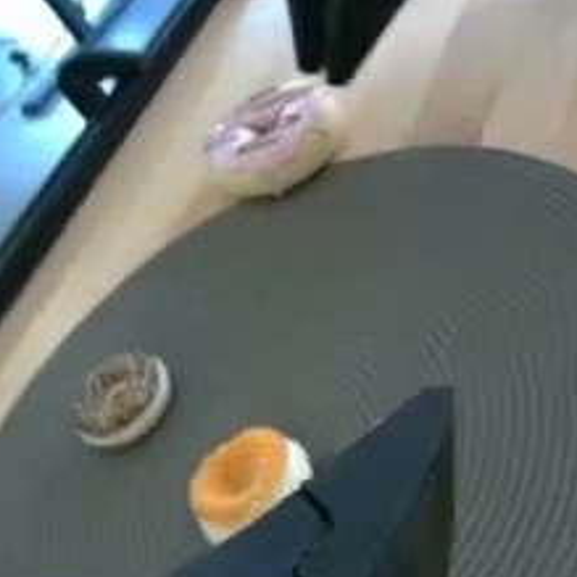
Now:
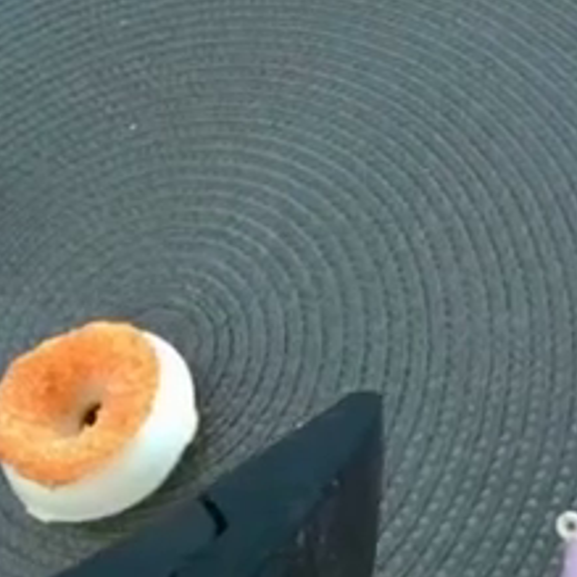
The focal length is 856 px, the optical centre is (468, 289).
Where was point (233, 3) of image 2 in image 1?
[307, 246]
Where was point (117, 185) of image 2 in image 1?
[249, 363]
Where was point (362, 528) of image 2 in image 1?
on the gripper
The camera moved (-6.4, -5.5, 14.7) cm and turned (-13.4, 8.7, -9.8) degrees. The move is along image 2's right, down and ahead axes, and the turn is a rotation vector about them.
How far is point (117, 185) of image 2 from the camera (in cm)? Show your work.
Match in image 1: (249, 363)
Lens distortion: small
Without the rotation = (249, 363) rotated by (13.4, -8.7, 9.8) degrees = (108, 108)
Shift in y = 108 − 185 = -77 px
Pixels from centre = 108 − 289 = -181 px
Depth = (focal length × move down − pixels from centre × move ahead) ÷ shift = (856 × (-5.5) − (-181) × 14.7) ÷ (-77) = (-4708 − (-2660.7)) ÷ (-77) = -2047.3 ÷ (-77) = 26.6 cm
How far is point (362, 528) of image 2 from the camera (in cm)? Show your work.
Match in image 1: it moves with the camera, so can't triangulate
Depth by eye ≈ 8.9 cm
